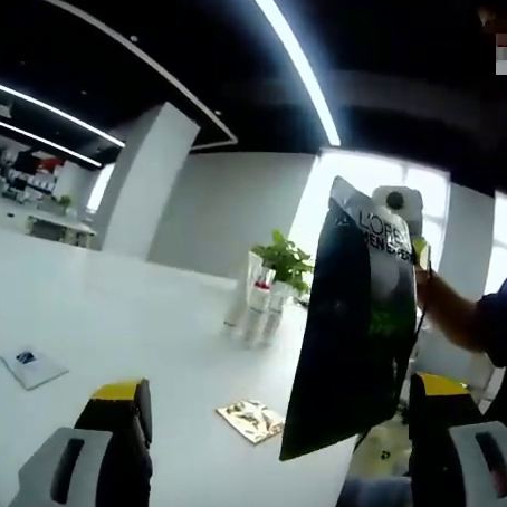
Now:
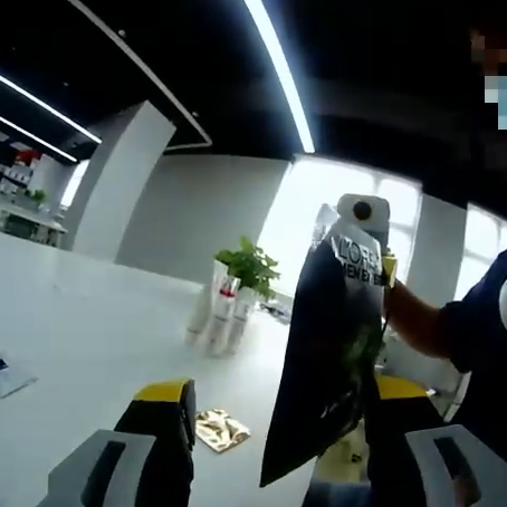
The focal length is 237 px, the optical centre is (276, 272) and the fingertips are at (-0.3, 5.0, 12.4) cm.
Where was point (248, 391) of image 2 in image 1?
[285, 382]
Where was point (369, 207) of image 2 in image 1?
[401, 197]
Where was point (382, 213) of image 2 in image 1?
[415, 204]
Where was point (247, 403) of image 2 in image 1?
[283, 394]
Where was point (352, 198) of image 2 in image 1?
[385, 189]
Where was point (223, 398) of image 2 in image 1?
[260, 389]
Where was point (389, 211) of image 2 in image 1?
[421, 202]
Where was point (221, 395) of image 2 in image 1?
[257, 386]
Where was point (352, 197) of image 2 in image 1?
[385, 188]
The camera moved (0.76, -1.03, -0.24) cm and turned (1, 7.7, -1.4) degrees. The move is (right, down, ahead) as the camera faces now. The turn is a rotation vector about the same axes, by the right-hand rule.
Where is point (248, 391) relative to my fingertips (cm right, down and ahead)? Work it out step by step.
In image 1: (285, 382)
Lens distortion: too large to triangulate
Estimated depth ≈ 34.7 cm
Right of the camera ≈ -4.6 cm
Down from the camera ≈ 19.1 cm
From the fingertips = (right, down, depth) - fingertips = (-4.6, 19.1, 34.7) - (-0.3, 5.0, 12.4) = (-4.3, 14.1, 22.3) cm
Is that point where the fingertips would close? no
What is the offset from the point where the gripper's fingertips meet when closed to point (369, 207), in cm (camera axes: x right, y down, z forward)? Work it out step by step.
In image 1: (401, 197)
Lens distortion: too large to triangulate
Estimated depth ≈ 26.4 cm
Right of the camera ≈ 11.2 cm
Down from the camera ≈ -8.0 cm
From the fingertips = (right, down, depth) - fingertips = (11.2, -8.0, 26.4) - (-0.3, 5.0, 12.4) = (11.5, -13.0, 14.0) cm
Is that point where the fingertips would close? no
